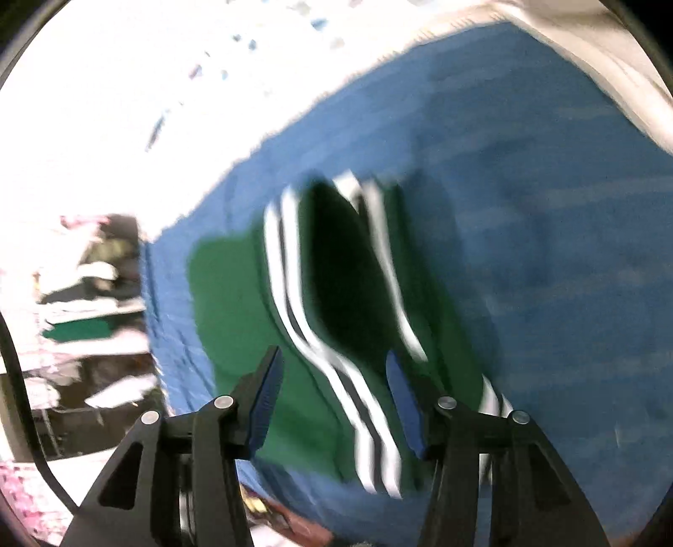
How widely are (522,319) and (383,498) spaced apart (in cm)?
28.0

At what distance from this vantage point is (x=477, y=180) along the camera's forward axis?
17.1 cm

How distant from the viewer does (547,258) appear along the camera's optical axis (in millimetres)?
140

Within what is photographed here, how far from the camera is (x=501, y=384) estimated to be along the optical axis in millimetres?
167

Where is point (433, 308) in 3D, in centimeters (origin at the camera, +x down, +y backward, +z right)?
(1.7, -20.0, 7.7)

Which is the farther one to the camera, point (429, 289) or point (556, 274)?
point (429, 289)

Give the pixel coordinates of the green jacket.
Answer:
(236,320)

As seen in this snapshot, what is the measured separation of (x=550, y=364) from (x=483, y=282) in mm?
88

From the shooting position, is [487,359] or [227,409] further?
[487,359]

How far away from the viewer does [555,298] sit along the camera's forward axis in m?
0.137

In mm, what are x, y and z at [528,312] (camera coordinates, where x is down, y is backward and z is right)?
(18, -154, 142)

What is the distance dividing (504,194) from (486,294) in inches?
3.18

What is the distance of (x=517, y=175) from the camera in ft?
0.483

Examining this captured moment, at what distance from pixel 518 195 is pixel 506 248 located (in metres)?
0.043

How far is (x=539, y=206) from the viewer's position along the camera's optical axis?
13.9 cm

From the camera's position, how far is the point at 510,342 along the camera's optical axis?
0.164m

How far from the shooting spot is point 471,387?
17.9 centimetres

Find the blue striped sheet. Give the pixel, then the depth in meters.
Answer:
(547,253), 0.140 meters

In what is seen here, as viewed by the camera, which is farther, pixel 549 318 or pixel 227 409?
pixel 549 318
